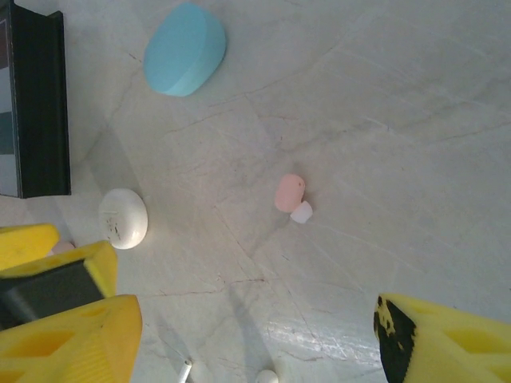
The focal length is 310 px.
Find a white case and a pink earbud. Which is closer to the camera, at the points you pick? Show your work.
White case: pixel (124, 218), depth ≈ 24.1 cm
Pink earbud: pixel (289, 192), depth ≈ 17.1 cm
Compare the depths: 17.1 < 24.1
Closer: pink earbud
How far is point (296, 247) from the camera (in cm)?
18.4
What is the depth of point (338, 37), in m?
0.16
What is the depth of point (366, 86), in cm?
15.6
